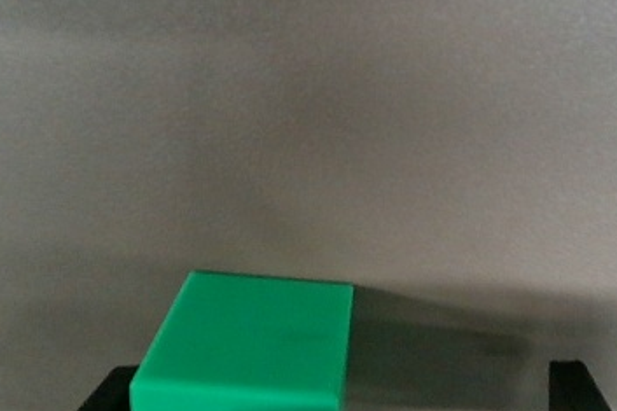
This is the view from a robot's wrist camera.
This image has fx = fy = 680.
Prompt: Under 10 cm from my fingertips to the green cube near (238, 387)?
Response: Yes

